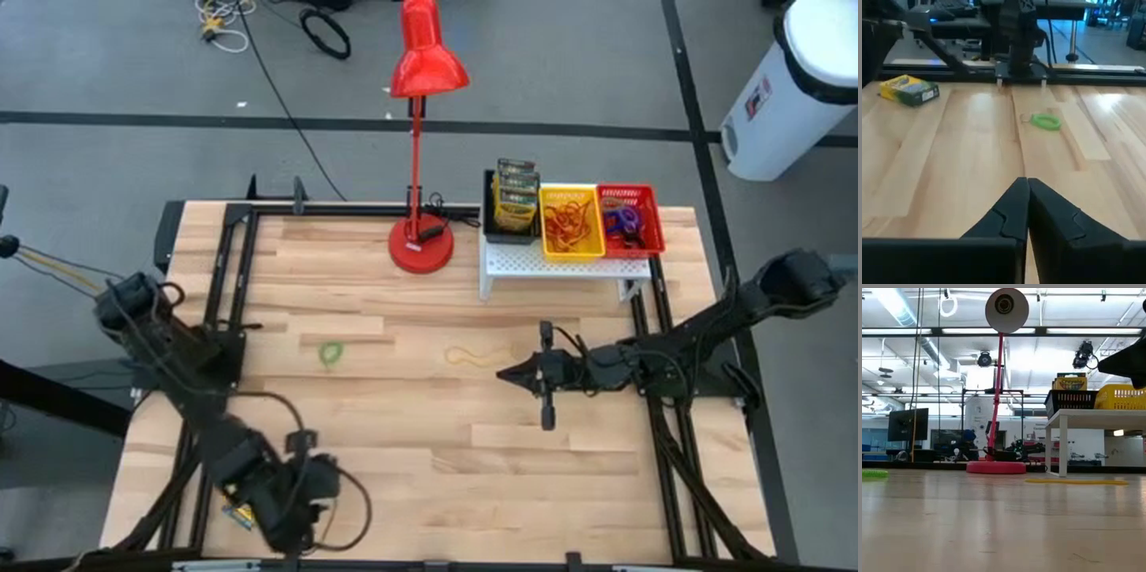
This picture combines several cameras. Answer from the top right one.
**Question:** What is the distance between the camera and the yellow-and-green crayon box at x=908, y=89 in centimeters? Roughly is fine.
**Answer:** The z-distance from the camera to the yellow-and-green crayon box at x=908, y=89 is 51cm.

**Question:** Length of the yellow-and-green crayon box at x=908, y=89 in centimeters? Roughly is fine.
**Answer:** Tip to tip, the yellow-and-green crayon box at x=908, y=89 measures about 11cm.

